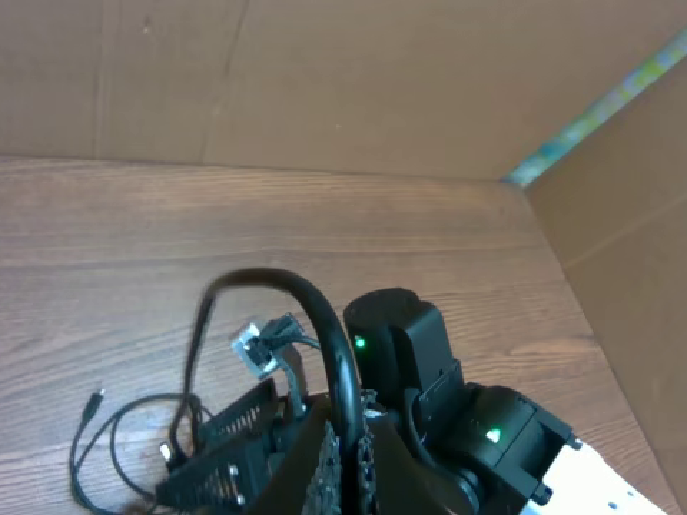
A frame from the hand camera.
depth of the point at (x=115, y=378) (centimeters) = 54
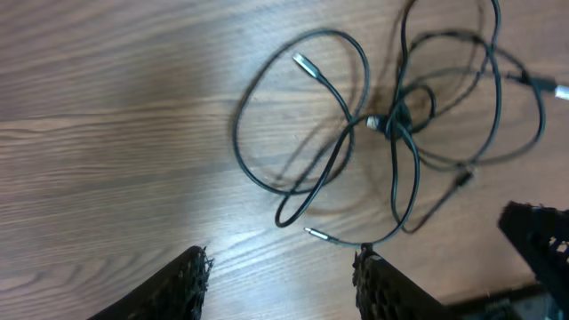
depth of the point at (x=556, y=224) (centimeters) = 13
